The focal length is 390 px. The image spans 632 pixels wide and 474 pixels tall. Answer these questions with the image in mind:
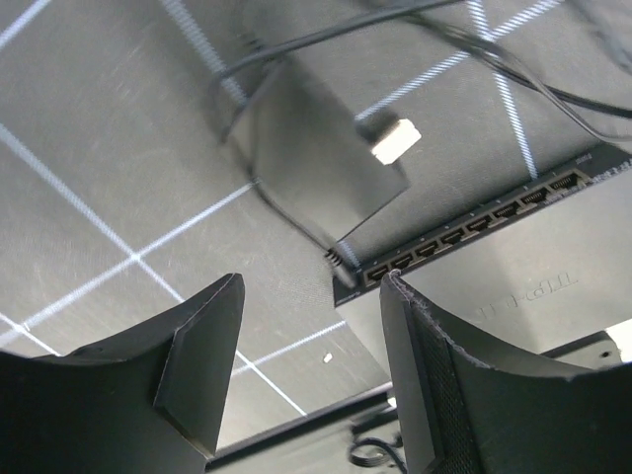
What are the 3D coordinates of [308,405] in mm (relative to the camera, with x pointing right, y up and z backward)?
(-7, -129, -295)

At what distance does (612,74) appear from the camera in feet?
0.561

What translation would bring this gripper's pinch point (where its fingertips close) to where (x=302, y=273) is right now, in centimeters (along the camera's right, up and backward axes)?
(-0.6, -0.3, -7.8)

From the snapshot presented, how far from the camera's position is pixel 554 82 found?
17.2cm

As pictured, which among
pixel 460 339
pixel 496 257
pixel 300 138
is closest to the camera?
pixel 460 339

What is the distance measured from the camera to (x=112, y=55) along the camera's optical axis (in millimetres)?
164

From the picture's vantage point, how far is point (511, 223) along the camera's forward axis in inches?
7.26

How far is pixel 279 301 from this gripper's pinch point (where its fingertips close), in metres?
0.094

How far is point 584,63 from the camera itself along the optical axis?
0.553 ft

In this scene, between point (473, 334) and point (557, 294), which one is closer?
point (473, 334)

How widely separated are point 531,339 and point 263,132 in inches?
7.61

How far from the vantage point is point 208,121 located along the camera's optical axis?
17.9 cm

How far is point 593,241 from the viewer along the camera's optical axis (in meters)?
0.189

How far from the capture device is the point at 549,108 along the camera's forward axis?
0.586 ft

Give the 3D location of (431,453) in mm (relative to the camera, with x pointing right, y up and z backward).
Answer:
(25, -48, -84)

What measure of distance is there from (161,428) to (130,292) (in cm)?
18.0

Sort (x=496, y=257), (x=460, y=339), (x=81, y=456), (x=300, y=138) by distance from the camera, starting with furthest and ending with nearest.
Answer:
(x=496, y=257) > (x=300, y=138) > (x=460, y=339) > (x=81, y=456)

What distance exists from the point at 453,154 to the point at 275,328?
0.493 feet

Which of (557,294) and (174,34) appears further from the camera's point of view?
(557,294)

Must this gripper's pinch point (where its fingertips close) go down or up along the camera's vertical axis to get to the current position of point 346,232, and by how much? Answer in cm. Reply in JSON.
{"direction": "up", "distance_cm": 2.0}

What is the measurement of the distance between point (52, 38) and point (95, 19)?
2.1 centimetres

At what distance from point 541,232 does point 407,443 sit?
0.130 m

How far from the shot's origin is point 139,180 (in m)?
0.194

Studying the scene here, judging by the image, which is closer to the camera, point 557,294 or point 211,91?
point 211,91

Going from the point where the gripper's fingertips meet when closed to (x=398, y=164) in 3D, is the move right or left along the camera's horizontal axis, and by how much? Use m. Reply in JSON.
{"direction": "right", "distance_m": 0.043}

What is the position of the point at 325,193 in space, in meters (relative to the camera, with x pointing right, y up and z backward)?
(0.003, 0.019, -0.166)
